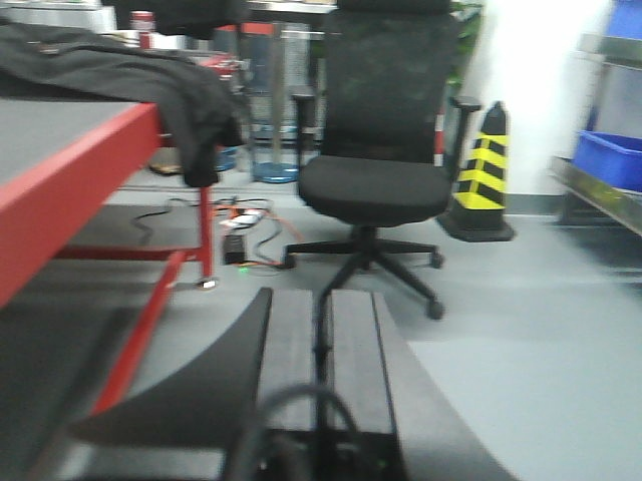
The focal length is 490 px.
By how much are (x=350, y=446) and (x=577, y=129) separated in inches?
106.87

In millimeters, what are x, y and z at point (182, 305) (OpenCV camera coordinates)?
(-433, 298, 1708)

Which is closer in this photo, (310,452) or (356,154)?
(310,452)

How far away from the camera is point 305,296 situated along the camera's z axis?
0.11m

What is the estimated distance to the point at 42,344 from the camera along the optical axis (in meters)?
1.49

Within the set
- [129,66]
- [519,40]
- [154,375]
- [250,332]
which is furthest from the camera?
[519,40]

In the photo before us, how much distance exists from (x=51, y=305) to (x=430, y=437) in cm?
183.9

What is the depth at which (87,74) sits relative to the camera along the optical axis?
0.89 metres

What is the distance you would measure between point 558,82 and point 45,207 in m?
2.41

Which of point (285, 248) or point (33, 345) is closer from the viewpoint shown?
point (33, 345)

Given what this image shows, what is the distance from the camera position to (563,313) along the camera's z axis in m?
1.79

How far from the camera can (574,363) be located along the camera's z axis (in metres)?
1.53

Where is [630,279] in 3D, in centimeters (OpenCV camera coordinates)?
(131.5, 24.8, 203.9)

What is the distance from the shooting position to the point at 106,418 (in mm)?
70

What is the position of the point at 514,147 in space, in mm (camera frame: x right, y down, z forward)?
(1026, -352, 2486)

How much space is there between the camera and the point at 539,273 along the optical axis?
2.04 metres

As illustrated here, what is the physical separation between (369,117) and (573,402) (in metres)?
1.15

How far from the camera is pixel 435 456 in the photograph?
2.74 inches

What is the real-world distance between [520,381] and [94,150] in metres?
1.31

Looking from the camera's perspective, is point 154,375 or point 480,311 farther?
point 480,311

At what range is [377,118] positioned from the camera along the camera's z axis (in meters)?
1.90

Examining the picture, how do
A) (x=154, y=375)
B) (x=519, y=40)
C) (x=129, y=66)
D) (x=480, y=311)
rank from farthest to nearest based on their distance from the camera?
(x=519, y=40)
(x=480, y=311)
(x=154, y=375)
(x=129, y=66)

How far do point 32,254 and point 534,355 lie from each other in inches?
58.67
